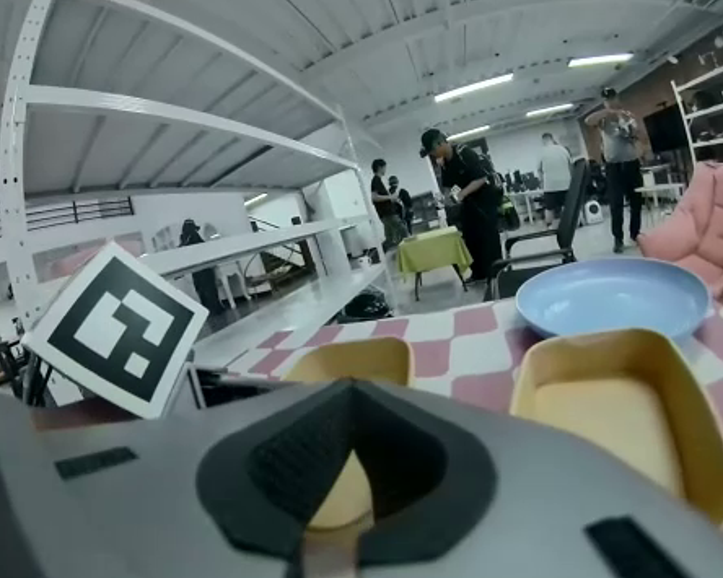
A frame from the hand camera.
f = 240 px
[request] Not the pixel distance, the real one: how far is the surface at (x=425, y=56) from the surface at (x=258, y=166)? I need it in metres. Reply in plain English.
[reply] I'd say 2.868 m.
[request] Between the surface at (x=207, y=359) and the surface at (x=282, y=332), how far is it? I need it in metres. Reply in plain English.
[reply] The distance is about 0.491 m.
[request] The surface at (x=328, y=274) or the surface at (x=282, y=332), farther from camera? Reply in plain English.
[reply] The surface at (x=328, y=274), by depth.
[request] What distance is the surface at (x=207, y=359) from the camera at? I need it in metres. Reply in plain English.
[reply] Close to 0.831 m.
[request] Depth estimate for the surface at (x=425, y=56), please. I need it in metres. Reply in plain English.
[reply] About 2.257 m.
